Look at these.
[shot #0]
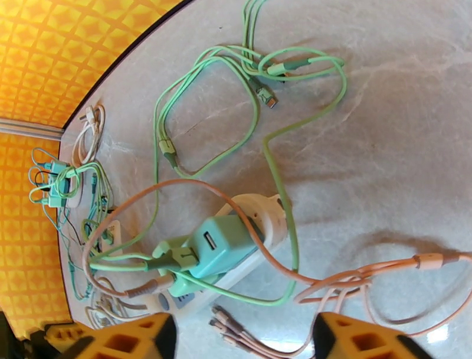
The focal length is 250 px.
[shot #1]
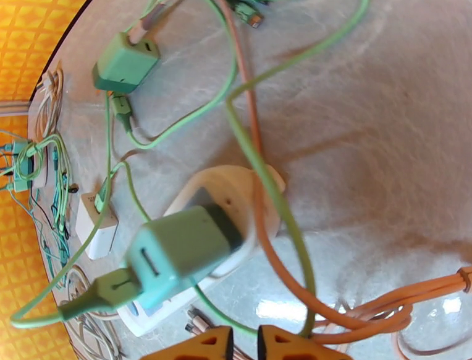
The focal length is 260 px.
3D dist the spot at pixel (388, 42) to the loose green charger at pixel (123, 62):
175 millimeters
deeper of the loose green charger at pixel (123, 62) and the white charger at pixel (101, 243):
the white charger
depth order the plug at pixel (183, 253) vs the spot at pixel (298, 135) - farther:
the spot at pixel (298, 135)
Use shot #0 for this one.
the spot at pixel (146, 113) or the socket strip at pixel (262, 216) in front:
the socket strip at pixel (262, 216)
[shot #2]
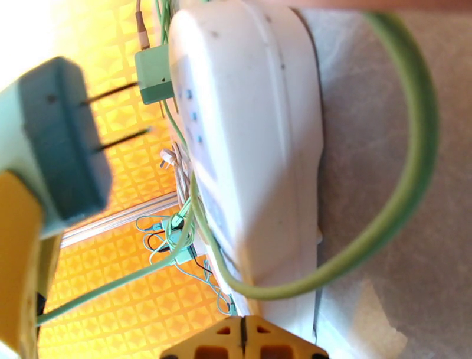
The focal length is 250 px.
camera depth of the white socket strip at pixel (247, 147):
56 millimeters
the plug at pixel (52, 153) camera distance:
40 millimeters
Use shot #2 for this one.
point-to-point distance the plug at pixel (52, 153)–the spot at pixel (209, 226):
77 millimeters
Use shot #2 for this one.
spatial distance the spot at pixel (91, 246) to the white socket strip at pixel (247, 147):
880 millimeters
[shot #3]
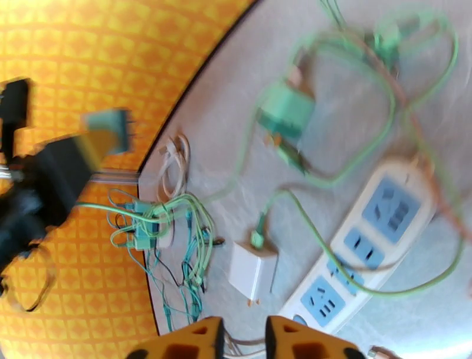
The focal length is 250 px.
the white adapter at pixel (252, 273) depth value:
246 millimeters
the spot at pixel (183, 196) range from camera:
422 millimeters
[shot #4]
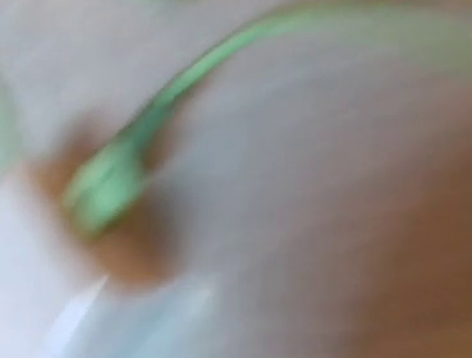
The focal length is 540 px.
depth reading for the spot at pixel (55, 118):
160 millimeters
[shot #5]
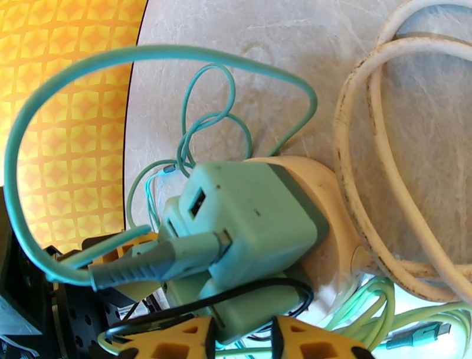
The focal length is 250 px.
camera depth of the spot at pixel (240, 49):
166 millimeters
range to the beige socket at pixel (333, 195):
106 millimeters
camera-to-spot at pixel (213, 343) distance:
82 millimeters
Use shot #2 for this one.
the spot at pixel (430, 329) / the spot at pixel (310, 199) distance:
51 millimeters
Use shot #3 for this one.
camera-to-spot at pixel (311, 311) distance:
182 millimeters
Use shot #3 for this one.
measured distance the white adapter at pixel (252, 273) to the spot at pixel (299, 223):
70 millimeters
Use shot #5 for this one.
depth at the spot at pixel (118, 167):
533 millimeters
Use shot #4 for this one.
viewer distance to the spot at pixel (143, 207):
137 millimeters
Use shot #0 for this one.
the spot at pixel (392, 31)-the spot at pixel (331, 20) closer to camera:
the spot at pixel (392, 31)
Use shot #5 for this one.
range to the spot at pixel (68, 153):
438 millimeters
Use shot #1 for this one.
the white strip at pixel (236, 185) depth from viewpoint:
126 millimeters
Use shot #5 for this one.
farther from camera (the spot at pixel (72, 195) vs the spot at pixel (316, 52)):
the spot at pixel (72, 195)
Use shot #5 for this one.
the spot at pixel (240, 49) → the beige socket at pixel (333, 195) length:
132 millimeters
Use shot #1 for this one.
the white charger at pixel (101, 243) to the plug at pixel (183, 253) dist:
186 millimeters
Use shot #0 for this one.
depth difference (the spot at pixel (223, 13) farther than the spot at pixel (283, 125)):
51 millimeters
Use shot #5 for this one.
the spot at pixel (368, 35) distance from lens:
92 millimeters
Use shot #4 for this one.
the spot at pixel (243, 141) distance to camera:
123 millimeters
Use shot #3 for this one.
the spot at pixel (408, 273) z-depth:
147 millimeters
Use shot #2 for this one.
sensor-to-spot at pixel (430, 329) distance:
40 millimeters
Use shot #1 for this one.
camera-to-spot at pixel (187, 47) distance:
170 millimeters
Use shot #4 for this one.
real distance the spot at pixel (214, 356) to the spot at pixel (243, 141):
50 millimeters
